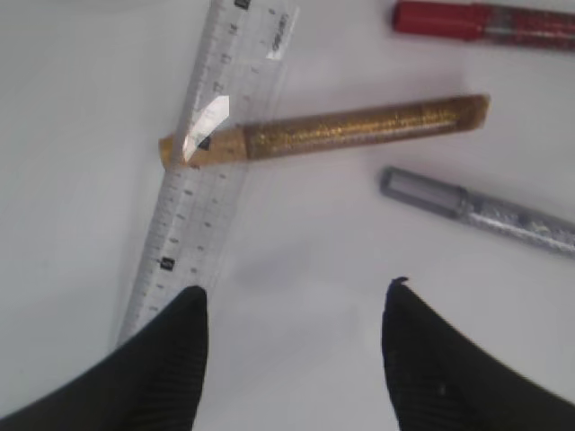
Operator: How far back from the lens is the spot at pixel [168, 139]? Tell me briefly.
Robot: It's about 167 mm away.
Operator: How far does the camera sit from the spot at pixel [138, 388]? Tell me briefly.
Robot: That's 72 mm.
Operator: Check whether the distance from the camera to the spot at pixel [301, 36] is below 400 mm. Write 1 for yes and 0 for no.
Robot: 1
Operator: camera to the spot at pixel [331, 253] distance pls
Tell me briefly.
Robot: About 187 mm from the camera.
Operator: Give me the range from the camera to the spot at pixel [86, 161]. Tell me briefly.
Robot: Depth: 173 mm.
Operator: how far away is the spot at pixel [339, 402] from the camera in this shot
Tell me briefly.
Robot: It's 196 mm away.
